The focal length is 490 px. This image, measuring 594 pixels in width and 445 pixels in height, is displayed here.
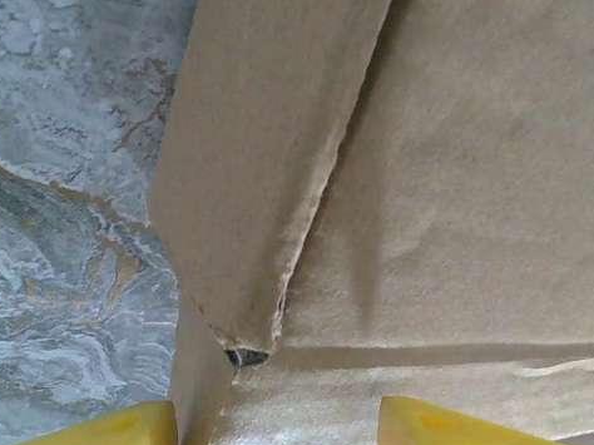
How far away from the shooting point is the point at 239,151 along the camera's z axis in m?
0.077

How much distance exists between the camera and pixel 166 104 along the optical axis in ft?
0.337

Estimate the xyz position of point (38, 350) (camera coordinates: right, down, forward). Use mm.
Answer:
(-63, 31, 114)

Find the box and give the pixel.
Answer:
(489, 191)

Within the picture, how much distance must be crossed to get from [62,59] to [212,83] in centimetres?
2.9

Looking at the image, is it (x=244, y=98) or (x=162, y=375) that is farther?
(x=162, y=375)

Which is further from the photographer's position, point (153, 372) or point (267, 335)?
point (153, 372)

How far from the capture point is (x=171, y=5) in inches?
3.72

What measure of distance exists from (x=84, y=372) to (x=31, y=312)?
24mm

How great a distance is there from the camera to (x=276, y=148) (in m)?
0.070

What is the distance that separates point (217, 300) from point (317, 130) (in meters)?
0.031

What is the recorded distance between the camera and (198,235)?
8.5cm

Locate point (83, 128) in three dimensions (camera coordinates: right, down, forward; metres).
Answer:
(-0.043, -0.019, 0.096)

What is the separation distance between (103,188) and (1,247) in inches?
0.96

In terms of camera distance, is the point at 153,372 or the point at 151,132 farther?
the point at 153,372

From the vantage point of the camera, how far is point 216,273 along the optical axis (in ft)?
0.259

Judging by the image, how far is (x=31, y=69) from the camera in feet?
0.287

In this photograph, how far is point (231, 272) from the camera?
75 mm
